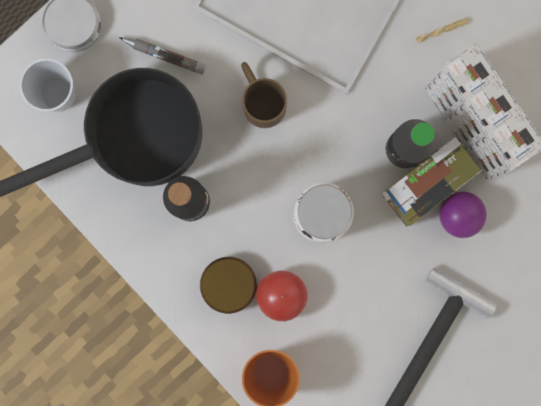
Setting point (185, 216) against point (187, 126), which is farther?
point (187, 126)

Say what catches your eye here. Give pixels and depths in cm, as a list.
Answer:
- can (71, 24): 190.3 cm
- hammer (439, 329): 189.2 cm

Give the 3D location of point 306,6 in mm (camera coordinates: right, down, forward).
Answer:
(55, -300, 1936)

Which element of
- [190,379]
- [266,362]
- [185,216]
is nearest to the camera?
[185,216]

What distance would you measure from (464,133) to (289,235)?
0.997 ft

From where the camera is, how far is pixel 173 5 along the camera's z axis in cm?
193.9

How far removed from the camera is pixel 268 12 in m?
1.94

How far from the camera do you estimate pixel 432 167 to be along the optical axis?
6.089 ft

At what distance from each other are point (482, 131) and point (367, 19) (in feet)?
0.98

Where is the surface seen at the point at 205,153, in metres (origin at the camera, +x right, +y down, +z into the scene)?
(-0.098, -0.075, 1.929)

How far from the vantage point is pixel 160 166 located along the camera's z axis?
192.4 centimetres

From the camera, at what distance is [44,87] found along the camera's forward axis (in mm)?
1930

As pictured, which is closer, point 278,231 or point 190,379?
point 278,231

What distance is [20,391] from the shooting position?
2.74 meters

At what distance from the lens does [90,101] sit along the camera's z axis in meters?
1.84

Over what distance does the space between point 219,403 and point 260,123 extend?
1032mm

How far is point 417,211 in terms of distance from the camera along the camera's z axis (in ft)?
6.08

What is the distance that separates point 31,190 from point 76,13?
3.036 feet
